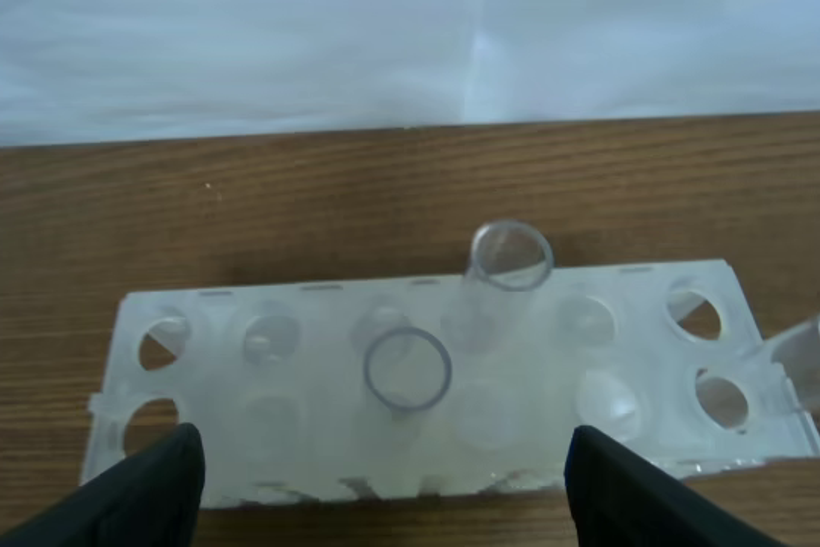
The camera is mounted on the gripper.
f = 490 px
**Operator question: is the test tube at (x=468, y=325) on the right of the gripper?
A. No B. Yes**
B

**In the direction the gripper is pointing, how far off is the test tube at (x=468, y=325)?
A. 48 mm B. 23 mm C. 99 mm D. 11 mm**
A

